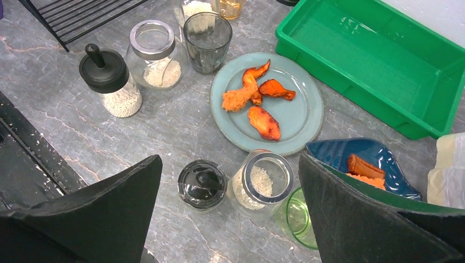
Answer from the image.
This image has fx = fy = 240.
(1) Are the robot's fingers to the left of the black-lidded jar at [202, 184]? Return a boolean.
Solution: False
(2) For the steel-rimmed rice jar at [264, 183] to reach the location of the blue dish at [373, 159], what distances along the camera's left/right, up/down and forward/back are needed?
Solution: 21.5 cm to the right, 1.8 cm up, 12.0 cm forward
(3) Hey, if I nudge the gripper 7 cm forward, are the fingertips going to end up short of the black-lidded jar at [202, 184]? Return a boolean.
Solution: False
